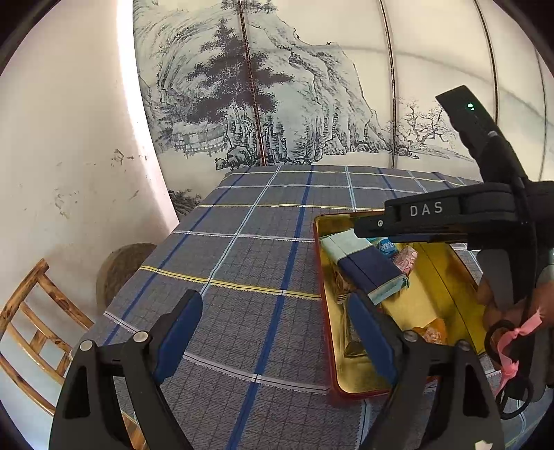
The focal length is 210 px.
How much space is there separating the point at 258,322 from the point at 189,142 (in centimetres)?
78.7

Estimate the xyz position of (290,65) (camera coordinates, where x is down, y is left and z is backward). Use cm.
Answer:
(-56.7, -4.9, -54.1)

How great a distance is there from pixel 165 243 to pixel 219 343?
0.250m

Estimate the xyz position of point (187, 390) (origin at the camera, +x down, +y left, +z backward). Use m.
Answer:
(0.152, 0.086, -0.154)

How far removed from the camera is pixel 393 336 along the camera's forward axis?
6.9 centimetres

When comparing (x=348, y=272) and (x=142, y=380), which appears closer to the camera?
(x=142, y=380)

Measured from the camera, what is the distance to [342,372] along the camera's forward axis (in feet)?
0.529

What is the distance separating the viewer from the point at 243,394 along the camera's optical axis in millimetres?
153

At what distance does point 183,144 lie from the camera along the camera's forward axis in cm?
76.3

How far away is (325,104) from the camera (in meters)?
0.612

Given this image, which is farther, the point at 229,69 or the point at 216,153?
the point at 216,153

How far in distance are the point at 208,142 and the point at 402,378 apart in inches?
34.16

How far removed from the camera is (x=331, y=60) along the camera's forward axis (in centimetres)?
50.9

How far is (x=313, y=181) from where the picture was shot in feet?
1.732

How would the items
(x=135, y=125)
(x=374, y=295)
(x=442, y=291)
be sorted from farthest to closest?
(x=135, y=125) → (x=442, y=291) → (x=374, y=295)

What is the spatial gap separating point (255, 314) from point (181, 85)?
0.832m

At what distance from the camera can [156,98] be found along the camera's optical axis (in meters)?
0.639

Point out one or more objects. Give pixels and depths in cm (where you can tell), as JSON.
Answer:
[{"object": "plaid tablecloth", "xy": [242, 263], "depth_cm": 30.2}, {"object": "wooden chair", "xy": [29, 314]}, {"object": "painted screen", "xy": [277, 103], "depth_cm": 63.3}]
